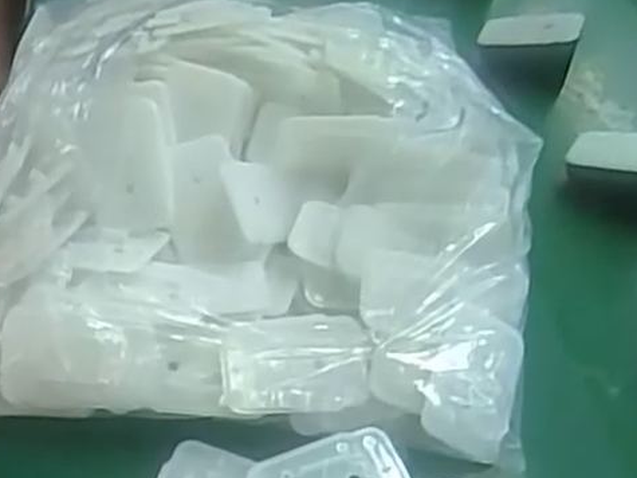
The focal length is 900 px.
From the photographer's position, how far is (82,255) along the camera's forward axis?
448 mm

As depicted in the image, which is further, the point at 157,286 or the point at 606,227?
the point at 606,227

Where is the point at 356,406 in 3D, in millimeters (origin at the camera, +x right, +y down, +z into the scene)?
(17, 77, 417)

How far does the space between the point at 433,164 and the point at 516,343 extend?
98 millimetres

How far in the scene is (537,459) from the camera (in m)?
0.417

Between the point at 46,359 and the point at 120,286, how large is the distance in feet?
0.172

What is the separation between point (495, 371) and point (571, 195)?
0.621ft

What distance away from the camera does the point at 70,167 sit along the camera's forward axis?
1.426 ft

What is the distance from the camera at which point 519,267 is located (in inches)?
18.48

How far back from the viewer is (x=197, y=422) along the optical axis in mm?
407

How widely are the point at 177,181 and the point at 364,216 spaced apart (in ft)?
0.321

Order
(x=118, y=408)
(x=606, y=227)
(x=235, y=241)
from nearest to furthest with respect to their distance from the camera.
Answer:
(x=118, y=408) < (x=235, y=241) < (x=606, y=227)

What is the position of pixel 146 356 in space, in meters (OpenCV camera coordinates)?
(-0.076, 0.052, 0.393)

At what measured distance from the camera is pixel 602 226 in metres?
0.564

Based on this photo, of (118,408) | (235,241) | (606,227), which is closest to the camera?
(118,408)

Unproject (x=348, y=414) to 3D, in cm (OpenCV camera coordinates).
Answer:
(1.4, 8.1, 41.6)

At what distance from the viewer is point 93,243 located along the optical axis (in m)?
0.454

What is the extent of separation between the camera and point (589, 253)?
54.5cm

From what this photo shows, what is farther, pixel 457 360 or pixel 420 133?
pixel 420 133

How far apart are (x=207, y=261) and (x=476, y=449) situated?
0.157 meters

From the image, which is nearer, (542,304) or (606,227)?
(542,304)

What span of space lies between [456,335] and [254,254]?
0.105 m

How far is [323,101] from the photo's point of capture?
0.516 meters
